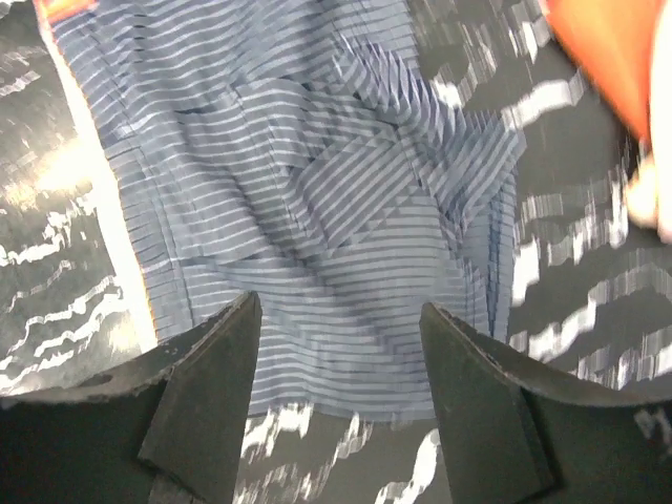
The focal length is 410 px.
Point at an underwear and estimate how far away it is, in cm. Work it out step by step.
Position in the image: (290, 163)
Endpoints: (123, 210), (515, 210)
Apparent size = 515 - 123 = 392 px
Real size ≈ 24.4 cm
Distance from the camera = focal length × real size / apparent size = 410 × 24.4 / 392 = 25.5 cm
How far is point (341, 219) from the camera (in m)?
0.257
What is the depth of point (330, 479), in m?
0.273
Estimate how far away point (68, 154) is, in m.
0.241
